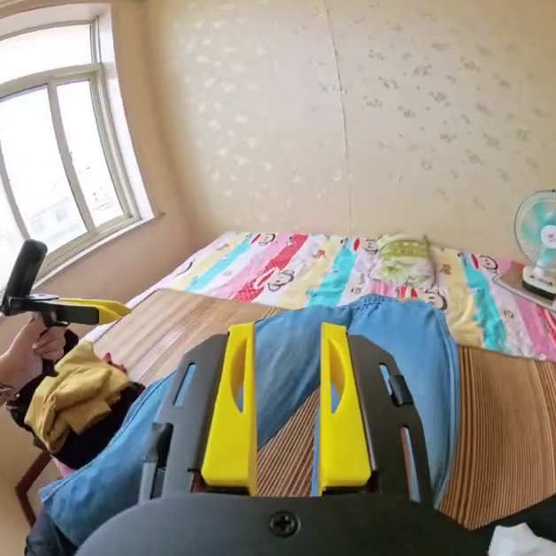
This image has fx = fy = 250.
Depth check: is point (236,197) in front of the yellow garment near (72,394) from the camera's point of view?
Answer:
No.
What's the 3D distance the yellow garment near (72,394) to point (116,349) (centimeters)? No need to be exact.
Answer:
50cm.
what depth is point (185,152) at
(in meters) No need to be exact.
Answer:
1.72m.
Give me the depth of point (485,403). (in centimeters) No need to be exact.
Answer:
44cm.
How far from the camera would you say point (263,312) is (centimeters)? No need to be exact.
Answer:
92cm.
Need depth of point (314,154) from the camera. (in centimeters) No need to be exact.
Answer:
136cm.
